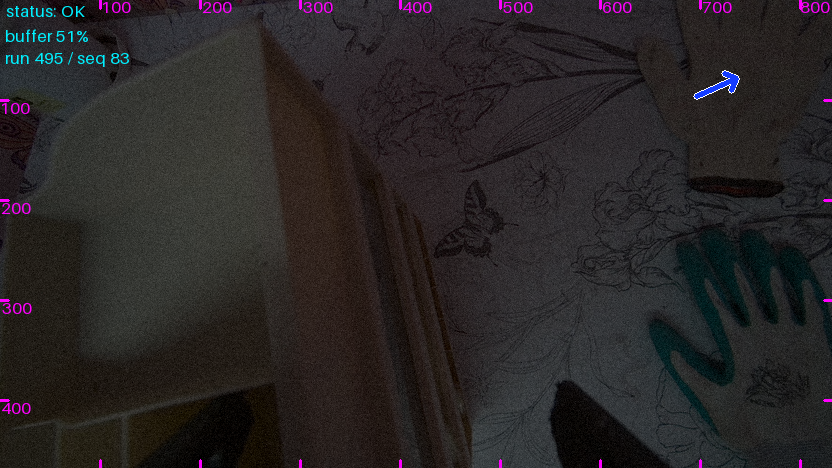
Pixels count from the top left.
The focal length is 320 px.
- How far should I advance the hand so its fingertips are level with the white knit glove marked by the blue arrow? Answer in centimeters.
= 26.9
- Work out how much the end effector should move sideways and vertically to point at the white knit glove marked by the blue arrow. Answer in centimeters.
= right 32.2; up 6.7
